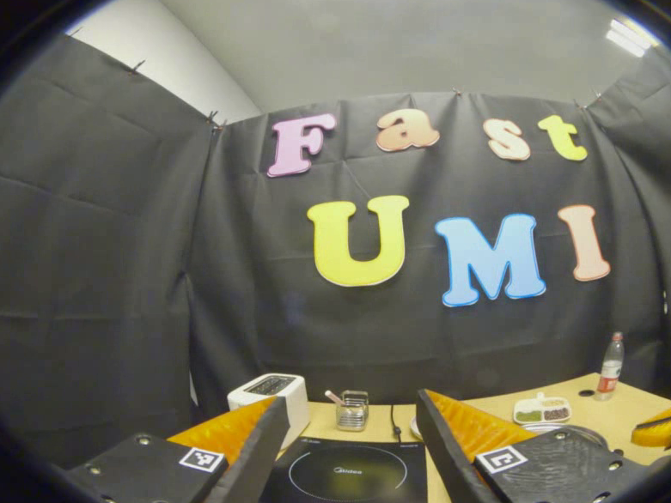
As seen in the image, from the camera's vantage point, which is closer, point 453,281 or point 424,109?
point 453,281

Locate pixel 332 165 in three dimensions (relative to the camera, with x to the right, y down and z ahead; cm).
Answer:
(-1.4, -39.1, 104.5)

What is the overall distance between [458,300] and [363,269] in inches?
13.14

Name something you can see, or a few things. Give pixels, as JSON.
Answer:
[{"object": "cooktop", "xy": [344, 493]}]

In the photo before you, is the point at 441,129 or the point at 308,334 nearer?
the point at 308,334

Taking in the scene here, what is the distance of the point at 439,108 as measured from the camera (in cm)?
103.0

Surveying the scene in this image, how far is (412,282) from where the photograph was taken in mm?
856

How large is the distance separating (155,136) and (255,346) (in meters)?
1.109

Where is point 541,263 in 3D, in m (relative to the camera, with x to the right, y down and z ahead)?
(0.715, 0.038, 0.759)

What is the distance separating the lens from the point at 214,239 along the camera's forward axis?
1.031 m

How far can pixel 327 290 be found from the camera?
2.977ft

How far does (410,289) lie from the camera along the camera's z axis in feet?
2.800

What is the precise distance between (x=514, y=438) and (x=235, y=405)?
603 millimetres

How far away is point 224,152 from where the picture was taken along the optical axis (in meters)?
1.201

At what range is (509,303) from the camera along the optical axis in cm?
75.9

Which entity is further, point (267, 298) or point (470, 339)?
point (267, 298)

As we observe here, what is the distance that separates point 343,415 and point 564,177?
4.205 feet

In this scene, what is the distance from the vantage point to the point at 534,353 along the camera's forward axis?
0.681m
